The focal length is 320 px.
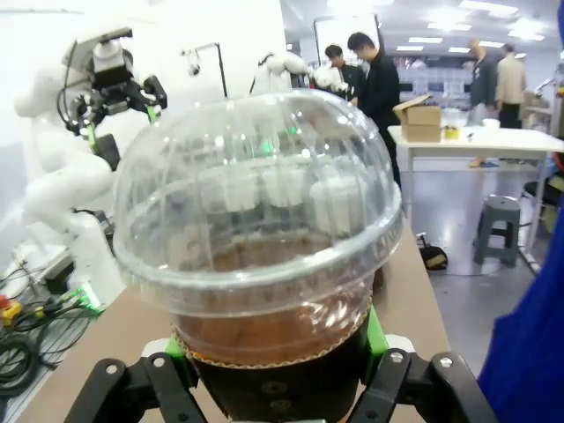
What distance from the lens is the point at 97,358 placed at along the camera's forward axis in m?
0.42

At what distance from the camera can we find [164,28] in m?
2.87

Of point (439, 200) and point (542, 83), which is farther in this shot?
point (542, 83)

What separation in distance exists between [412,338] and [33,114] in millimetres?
1043

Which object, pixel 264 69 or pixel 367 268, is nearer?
pixel 367 268

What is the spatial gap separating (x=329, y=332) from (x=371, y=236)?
2.9cm

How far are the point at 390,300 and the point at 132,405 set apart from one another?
0.46 metres

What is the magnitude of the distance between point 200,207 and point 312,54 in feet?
16.74

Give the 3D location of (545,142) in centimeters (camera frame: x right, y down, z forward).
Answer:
(158.4, -47.1, 142.5)

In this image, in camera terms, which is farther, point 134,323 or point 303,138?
point 134,323

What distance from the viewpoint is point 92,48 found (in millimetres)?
356

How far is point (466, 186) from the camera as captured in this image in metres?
3.18

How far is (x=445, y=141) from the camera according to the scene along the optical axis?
58.23 inches

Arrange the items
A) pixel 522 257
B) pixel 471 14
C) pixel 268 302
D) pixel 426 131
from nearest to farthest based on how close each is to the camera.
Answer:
pixel 268 302 → pixel 426 131 → pixel 522 257 → pixel 471 14

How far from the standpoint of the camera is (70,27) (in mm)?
2221

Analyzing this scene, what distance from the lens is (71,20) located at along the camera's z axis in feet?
7.29

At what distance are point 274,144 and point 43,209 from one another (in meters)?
0.81

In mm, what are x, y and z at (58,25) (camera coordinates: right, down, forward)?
(-2130, -1845, 2081)

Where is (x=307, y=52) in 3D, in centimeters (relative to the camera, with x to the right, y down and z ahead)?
(38.8, -259.1, 447.2)

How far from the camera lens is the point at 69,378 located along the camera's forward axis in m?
0.38

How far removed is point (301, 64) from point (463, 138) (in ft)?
4.09

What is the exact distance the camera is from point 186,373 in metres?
0.10

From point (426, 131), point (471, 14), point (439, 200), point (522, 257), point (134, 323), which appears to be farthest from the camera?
point (471, 14)
